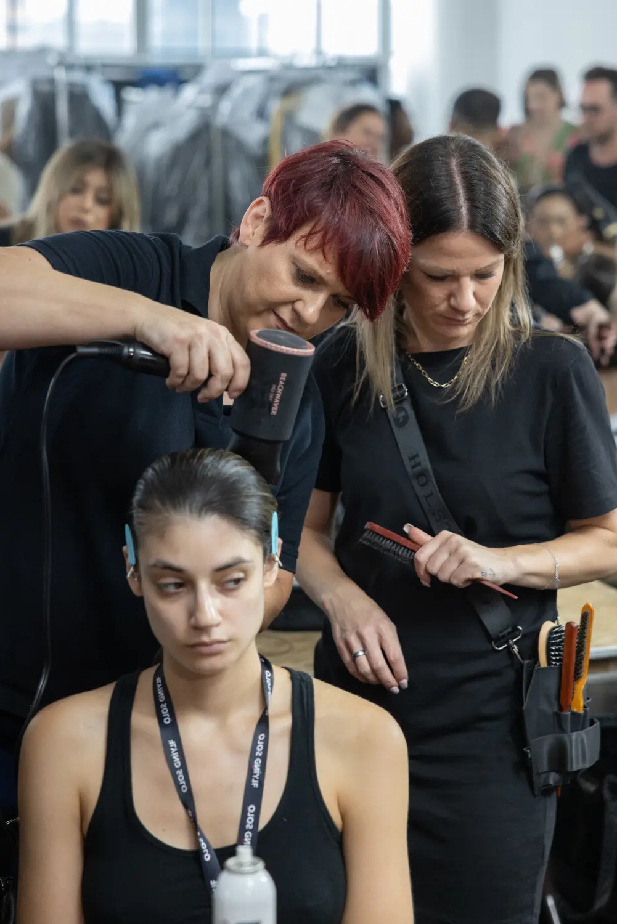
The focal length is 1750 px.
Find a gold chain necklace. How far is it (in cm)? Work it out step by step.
Location: (433, 380)
Endpoints: (409, 360), (458, 376)
Apparent span = sqrt((458 - 409)^2 + (376 - 360)^2) = 52 px
True span ≈ 6.5 cm
Depth = focal length * true span / apparent span = 1750 * 6.5 / 52 = 218.8 cm
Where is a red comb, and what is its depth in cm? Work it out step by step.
Location: (416, 548)
Endpoints: (365, 524), (516, 598)
Apparent span = sqrt((516 - 365)^2 + (598 - 524)^2) = 168 px
True span ≈ 20.4 cm
Depth = focal length * true span / apparent span = 1750 * 20.4 / 168 = 212.5 cm
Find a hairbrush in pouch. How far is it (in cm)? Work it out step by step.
Location: (582, 657)
Endpoints: (576, 711), (588, 603)
Apparent span = sqrt((588 - 576)^2 + (711 - 603)^2) = 109 px
True span ≈ 13.5 cm
Depth = focal length * true span / apparent span = 1750 * 13.5 / 109 = 216.7 cm
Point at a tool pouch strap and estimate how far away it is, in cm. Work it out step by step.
Location: (502, 628)
Endpoints: (398, 362), (572, 776)
Apparent span = sqrt((572 - 398)^2 + (776 - 362)^2) = 449 px
True span ≈ 55.4 cm
Depth = focal length * true span / apparent span = 1750 * 55.4 / 449 = 215.9 cm
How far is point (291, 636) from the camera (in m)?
2.887
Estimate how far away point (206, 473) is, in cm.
185.9
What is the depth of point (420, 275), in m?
2.103
